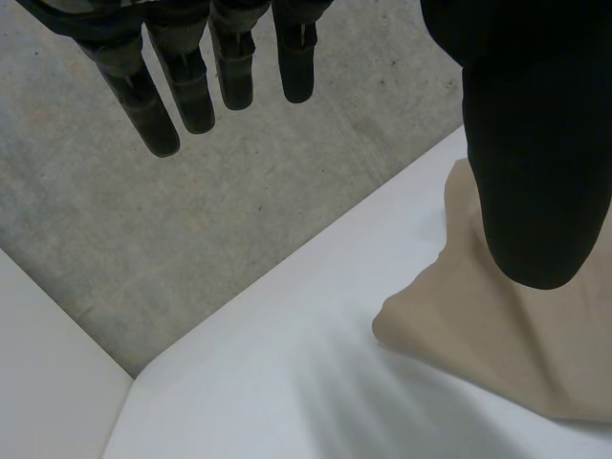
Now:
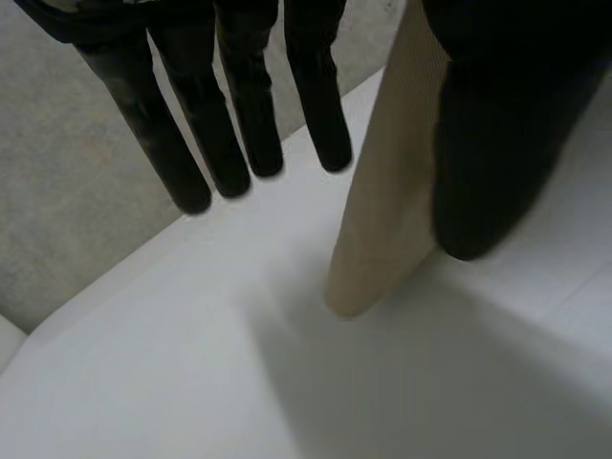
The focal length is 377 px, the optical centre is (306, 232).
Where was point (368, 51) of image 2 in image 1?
[431, 123]
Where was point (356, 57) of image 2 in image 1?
[420, 130]
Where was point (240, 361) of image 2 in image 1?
[363, 428]
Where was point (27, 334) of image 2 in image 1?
[133, 379]
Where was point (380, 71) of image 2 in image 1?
[445, 138]
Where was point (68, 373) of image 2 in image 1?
[193, 421]
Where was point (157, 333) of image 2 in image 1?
[274, 393]
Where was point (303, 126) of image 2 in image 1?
[373, 193]
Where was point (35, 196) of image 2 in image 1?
[147, 259]
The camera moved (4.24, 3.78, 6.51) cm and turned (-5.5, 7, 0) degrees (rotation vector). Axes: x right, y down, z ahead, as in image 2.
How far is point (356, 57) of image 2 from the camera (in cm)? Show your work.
Same point in image 1: (420, 130)
Lens distortion: small
Corrected for the turn = (420, 130) rotated by (5.5, -7, 0) degrees = (374, 94)
Disparity in y = 94 - 57 = 37 px
Pixels from centre = 94 - 232 = -138 px
Depth = (focal length × move down - pixels from centre × move ahead) / disparity = (377 × 3.78 - (-138) × 6.51) / 37 = (1425.06 - (-898.38)) / 37 = 2323.44 / 37 = 62.8 cm
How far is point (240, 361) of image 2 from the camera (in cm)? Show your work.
Same point in image 1: (363, 428)
Lens distortion: small
Corrected for the turn = (363, 428) rotated by (5.5, -7, 0) degrees = (315, 382)
Disparity in x = 315 - 240 = 75 px
Pixels from centre = 315 - 306 = 9 px
Depth = (focal length × move right - pixels from centre × move ahead) / disparity = (377 × 4.24 - 9 × 6.51) / 75 = (1598.48 - 58.59) / 75 = 1539.89 / 75 = 20.5 cm
